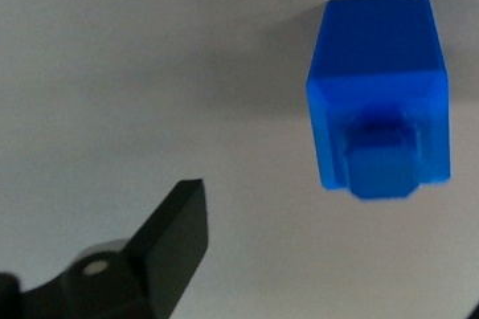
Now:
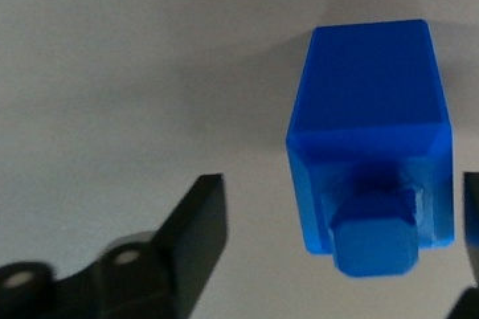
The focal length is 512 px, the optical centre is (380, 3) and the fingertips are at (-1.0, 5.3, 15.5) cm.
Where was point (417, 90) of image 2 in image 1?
[419, 47]
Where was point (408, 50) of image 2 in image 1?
[411, 15]
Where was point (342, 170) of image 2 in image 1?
[353, 110]
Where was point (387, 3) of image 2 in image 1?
out of view
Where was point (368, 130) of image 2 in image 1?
[378, 76]
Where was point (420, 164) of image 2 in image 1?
[420, 105]
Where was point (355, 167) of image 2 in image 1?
[365, 108]
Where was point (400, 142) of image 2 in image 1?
[403, 86]
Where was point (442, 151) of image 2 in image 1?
[439, 94]
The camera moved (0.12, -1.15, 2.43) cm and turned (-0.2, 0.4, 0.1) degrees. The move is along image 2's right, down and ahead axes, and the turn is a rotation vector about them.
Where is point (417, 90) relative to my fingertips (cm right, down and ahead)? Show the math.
Same point in image 1: (419, 47)
Lens distortion: small
Corrected for the turn = (419, 47) rotated by (0.2, -0.4, -0.1) degrees = (415, 45)
Parallax in y = 45 − 90 = -45 px
Pixels from centre = 45 − 3 = 42 px
Depth = (focal length × move down − pixels from centre × move ahead) ÷ parallax = (512 × (-1.15) − 42 × 2.43) ÷ (-45) = (-588.8 − 102.06) ÷ (-45) = -690.86 ÷ (-45) = 15.4 cm
Right of the camera = (x − centre x) × depth ÷ focal length = (417 − 380) × 15.4 ÷ 512 = 1.1 cm
Down from the camera = (y − centre y) × depth ÷ focal length = (90 − 3) × 15.4 ÷ 512 = 2.6 cm
From the fingertips = (right, down, depth) − fingertips = (1.1, 2.6, 15.4) − (-1.0, 5.3, 15.5) = (2.1, -2.7, -0.1) cm
If I closed now, would that point be between the fingertips? no
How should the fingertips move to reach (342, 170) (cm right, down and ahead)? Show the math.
Same point in image 1: (353, 110)
Lens distortion: small
Corrected for the turn = (353, 110) rotated by (0.2, -0.4, -0.1) degrees = (350, 108)
Parallax in y = 108 − 170 = -62 px
Pixels from centre = 108 − 3 = 105 px
Depth = (focal length × move down − pixels from centre × move ahead) ÷ parallax = (512 × (-1.15) − 105 × 2.43) ÷ (-62) = (-588.8 − 255.15) ÷ (-62) = -843.95 ÷ (-62) = 13.6 cm
Right of the camera = (x − centre x) × depth ÷ focal length = (342 − 380) × 13.6 ÷ 512 = -1.0 cm
Down from the camera = (y − centre y) × depth ÷ focal length = (170 − 3) × 13.6 ÷ 512 = 4.4 cm
From the fingertips = (right, down, depth) − fingertips = (-1.0, 4.4, 13.6) − (-1.0, 5.3, 15.5) = (0.0, -0.9, -1.9) cm
If I closed now, would that point be between the fingertips? maybe
